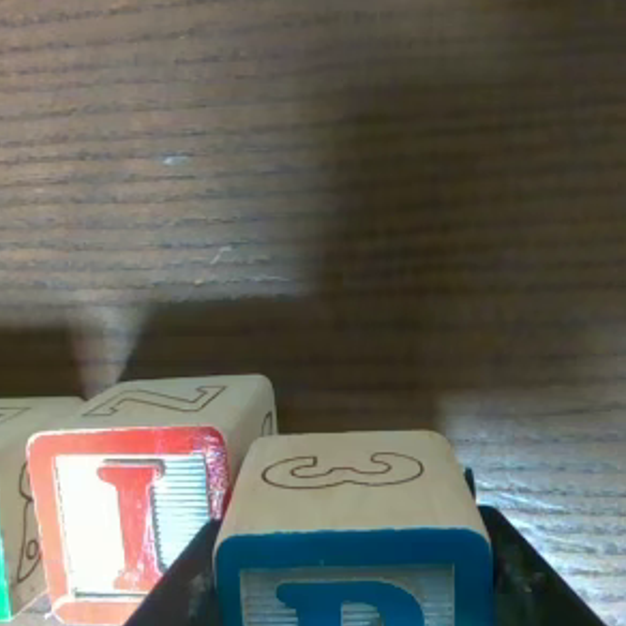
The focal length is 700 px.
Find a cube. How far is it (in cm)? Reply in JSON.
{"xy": [354, 573], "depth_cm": 7.5}
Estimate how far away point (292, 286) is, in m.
0.122
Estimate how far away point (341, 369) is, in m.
0.123
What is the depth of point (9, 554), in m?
0.105
